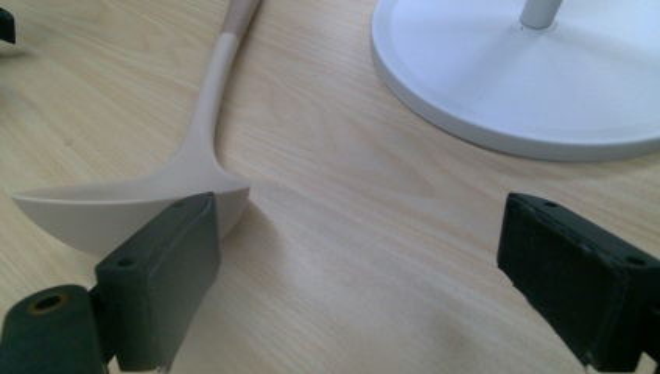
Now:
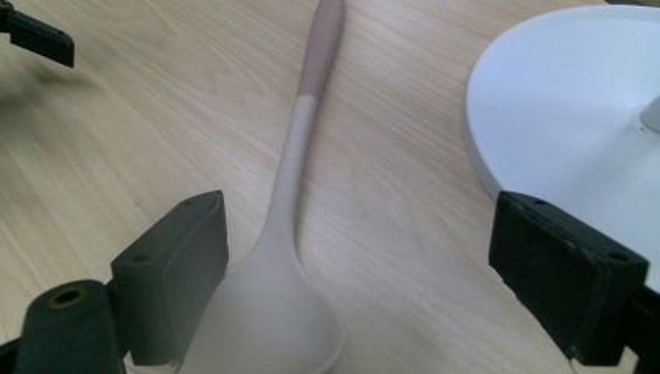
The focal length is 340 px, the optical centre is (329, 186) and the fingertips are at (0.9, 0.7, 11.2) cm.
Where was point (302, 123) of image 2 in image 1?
[222, 54]
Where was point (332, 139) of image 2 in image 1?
[253, 72]
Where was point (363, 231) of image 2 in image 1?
[280, 136]
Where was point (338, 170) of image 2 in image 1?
[258, 94]
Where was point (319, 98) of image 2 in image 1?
[242, 40]
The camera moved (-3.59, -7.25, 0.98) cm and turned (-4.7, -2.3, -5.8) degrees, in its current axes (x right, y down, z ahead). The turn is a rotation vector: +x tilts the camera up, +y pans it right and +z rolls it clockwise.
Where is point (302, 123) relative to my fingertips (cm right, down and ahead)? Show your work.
Same point in image 1: (222, 54)
Lens distortion: small
Without the rotation = (222, 54) rotated by (4.7, 2.3, 5.8) degrees = (249, 13)
Shift in y = 13 - 123 = -110 px
Pixels from centre = 13 - 186 = -173 px
Depth = (focal length × move down - pixels from centre × move ahead) / shift = (340 × (-7.25) - (-173) × 0.98) / (-110) = (-2465 - (-169.54)) / (-110) = -2295.46 / (-110) = 20.9 cm
Right of the camera = (x - centre x) × depth / focal length = (302 - 329) × 20.9 / 340 = -1.7 cm
Down from the camera = (y - centre y) × depth / focal length = (123 - 186) × 20.9 / 340 = -3.9 cm
From the fingertips = (right, down, depth) - fingertips = (-1.7, -3.9, 20.9) - (0.9, 0.7, 11.2) = (-2.6, -4.6, 9.7) cm
Would the fingertips close on that exact spot? no
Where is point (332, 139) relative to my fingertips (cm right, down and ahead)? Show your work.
Same point in image 1: (253, 72)
Lens distortion: small
Without the rotation = (253, 72) rotated by (4.7, 2.3, 5.8) degrees = (279, 34)
Shift in y = 34 - 139 = -105 px
Pixels from centre = 34 - 186 = -152 px
Depth = (focal length × move down - pixels from centre × move ahead) / shift = (340 × (-7.25) - (-152) × 0.98) / (-105) = (-2465 - (-148.96)) / (-105) = -2316.04 / (-105) = 22.1 cm
Right of the camera = (x - centre x) × depth / focal length = (332 - 329) × 22.1 / 340 = 0.2 cm
Down from the camera = (y - centre y) × depth / focal length = (139 - 186) × 22.1 / 340 = -3.1 cm
From the fingertips = (right, down, depth) - fingertips = (0.2, -3.1, 22.1) - (0.9, 0.7, 11.2) = (-0.7, -3.8, 10.9) cm
Would the fingertips close on that exact spot? no
